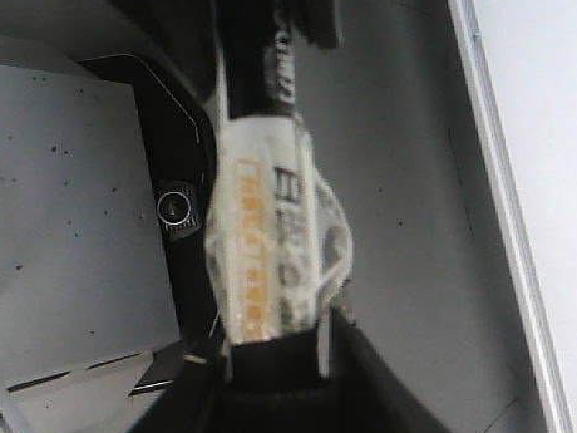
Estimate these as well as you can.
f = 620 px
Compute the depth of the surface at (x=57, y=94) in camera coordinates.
68 centimetres
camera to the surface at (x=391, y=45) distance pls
108 centimetres
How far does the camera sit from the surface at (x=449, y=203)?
107 centimetres
